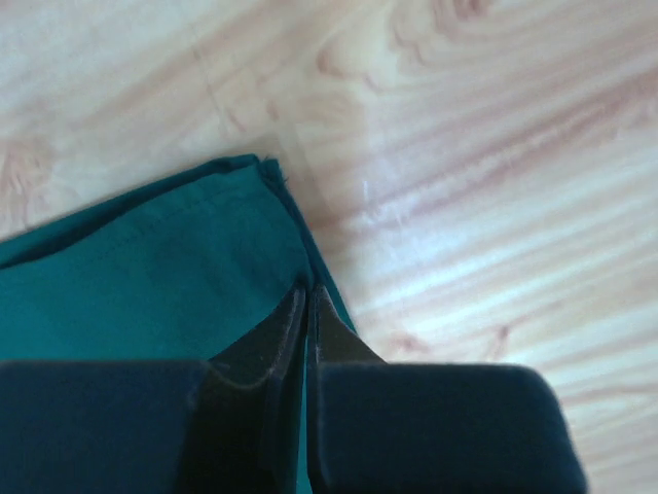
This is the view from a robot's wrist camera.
Q: Camera-to-spot at pixel <206, 283> range? I need it in centimetres. No need to be exact. Use a full sentence.
A: The spot at pixel <206, 283> lies at roughly 15 cm from the camera.
Q: Camera-to-spot at pixel <396, 330> range? I need it in centimetres. No need to be exact. Use a full sentence.
A: The spot at pixel <396, 330> lies at roughly 16 cm from the camera.
Q: Camera-to-spot at pixel <379, 344> range? I need it in centimetres. No need to be exact. Use a full sentence.
A: The spot at pixel <379, 344> lies at roughly 17 cm from the camera.
Q: Camera-to-spot at pixel <631, 120> range? I need it in centimetres. No need to be exact. Use a full sentence.
A: The spot at pixel <631, 120> lies at roughly 13 cm from the camera.
Q: Camera-to-spot at pixel <470, 157> range? I need it in centimetres. No need to be exact. Use a full sentence.
A: The spot at pixel <470, 157> lies at roughly 14 cm from the camera.
